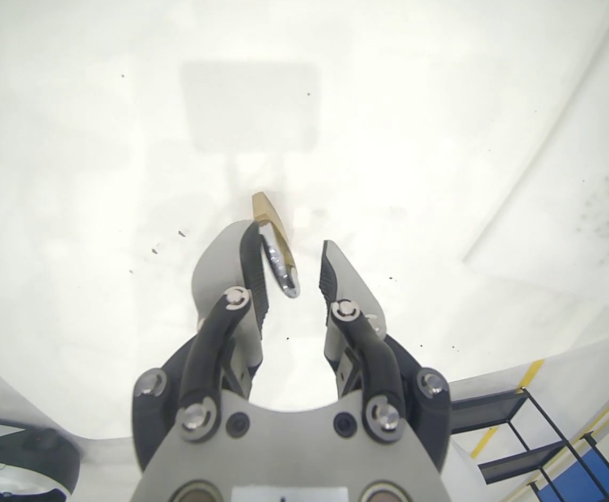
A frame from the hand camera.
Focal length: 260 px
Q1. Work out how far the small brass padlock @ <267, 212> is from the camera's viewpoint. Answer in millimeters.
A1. Approximately 141 mm.

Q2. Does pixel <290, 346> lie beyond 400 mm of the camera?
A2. No.

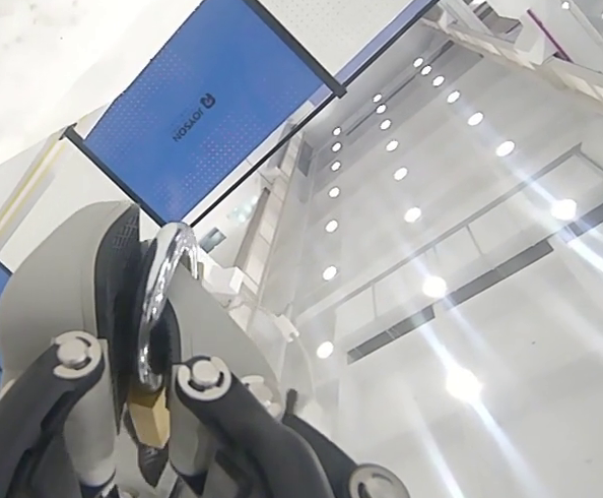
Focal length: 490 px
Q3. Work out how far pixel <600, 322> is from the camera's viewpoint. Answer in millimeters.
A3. Approximately 8398 mm.

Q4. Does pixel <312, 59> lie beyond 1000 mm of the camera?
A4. Yes.

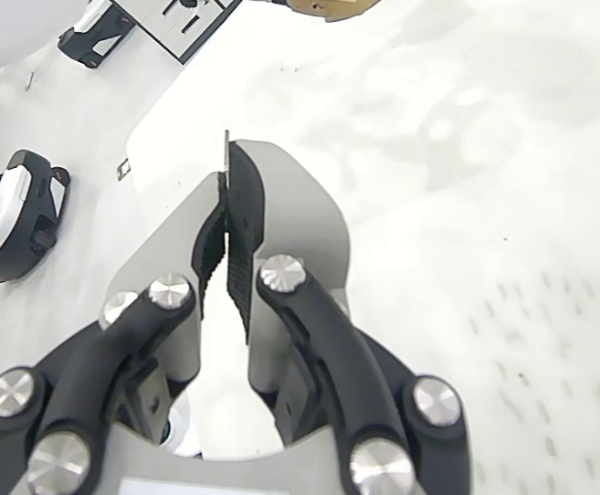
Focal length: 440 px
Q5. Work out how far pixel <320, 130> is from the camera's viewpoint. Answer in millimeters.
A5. Approximately 389 mm.

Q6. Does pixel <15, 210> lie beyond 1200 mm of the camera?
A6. Yes.

